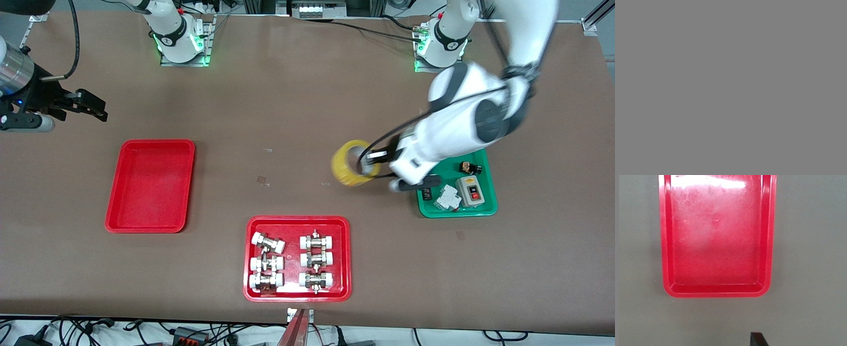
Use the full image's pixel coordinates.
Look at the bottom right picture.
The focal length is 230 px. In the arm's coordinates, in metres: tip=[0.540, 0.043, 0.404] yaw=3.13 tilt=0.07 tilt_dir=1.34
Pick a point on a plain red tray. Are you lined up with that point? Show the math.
Plain red tray: pixel (716, 225)
Going straight down, the gripper lands at: (697, 249)
Offset right in the picture ≈ 0.048 m
Offset up in the picture ≈ 0.059 m
Picture right, in the arm's axes = (cos(yaw), sin(yaw)) = (cos(3.13), sin(3.13)) = (-1.000, 0.012)
Picture up, in the arm's axes = (-sin(yaw), cos(yaw)) = (-0.012, -1.000)
Move = offset right * picture right + offset up * picture up = 0.048 * (-1.000, 0.012) + 0.059 * (-0.012, -1.000) = (-0.049, -0.058) m
Target = tip + move = (0.540, 0.043) + (-0.049, -0.058) = (0.491, -0.015) m
Distance to move = sqrt((-0.049)^2 + (-0.058)^2) = 0.076 m
Lined up (within 0.02 m)? 0.076 >= 0.02, so no
